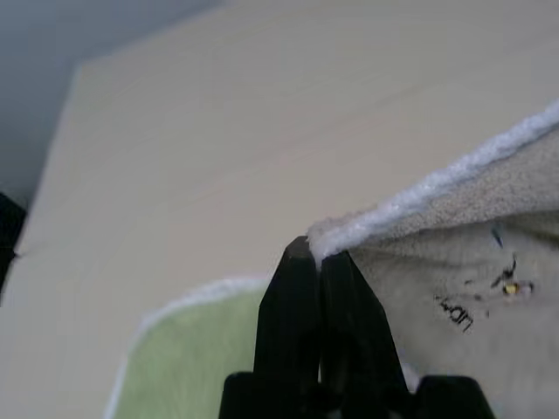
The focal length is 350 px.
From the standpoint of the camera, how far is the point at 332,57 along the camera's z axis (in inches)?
20.26

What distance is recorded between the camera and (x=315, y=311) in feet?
0.27

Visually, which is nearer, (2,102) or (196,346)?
(196,346)

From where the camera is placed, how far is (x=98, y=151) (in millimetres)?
536

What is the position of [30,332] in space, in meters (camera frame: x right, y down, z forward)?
(-0.246, 0.118, 0.336)

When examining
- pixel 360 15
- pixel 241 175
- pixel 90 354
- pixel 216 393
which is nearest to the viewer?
pixel 216 393

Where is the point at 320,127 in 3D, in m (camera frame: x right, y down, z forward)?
(0.050, -0.102, 0.415)

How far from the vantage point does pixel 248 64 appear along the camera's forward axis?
578 millimetres

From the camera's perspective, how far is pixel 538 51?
1.282 feet

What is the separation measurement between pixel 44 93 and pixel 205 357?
983 mm

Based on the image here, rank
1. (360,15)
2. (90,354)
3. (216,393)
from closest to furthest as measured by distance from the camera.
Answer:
(216,393)
(90,354)
(360,15)

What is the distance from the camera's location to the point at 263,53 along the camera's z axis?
58.9cm

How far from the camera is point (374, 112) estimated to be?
15.95 inches

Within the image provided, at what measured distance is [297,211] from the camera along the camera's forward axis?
340 millimetres

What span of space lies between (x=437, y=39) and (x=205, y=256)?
420 millimetres

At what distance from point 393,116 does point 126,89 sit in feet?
1.70

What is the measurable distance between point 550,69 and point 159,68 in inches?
24.67

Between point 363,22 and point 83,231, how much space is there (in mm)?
522

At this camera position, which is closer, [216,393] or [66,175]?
[216,393]

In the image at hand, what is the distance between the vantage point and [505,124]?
1.100 ft

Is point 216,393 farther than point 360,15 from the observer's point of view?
No

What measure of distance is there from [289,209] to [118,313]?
0.623 ft

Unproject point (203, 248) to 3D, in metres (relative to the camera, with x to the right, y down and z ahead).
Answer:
(-0.076, 0.036, 0.344)
